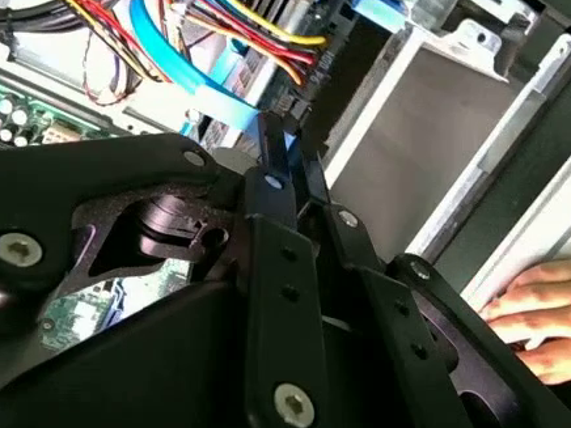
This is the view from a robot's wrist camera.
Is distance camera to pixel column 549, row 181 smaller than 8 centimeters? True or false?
false
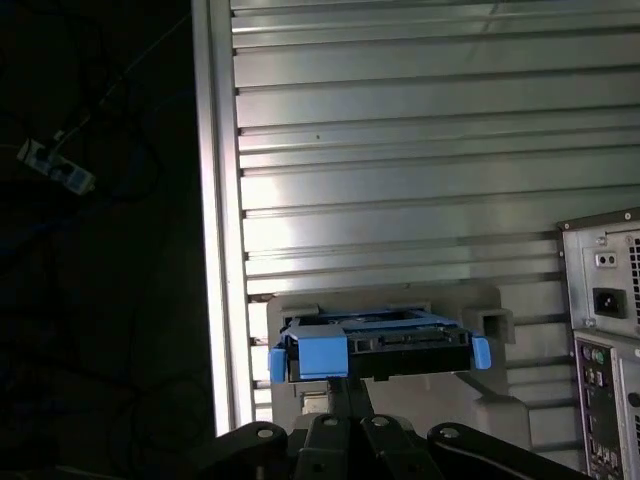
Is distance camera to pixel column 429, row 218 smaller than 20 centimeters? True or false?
false
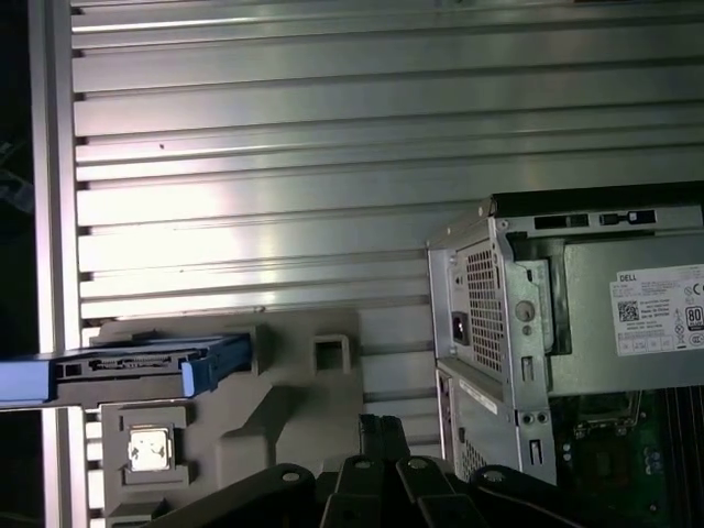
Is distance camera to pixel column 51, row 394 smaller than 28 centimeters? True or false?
true
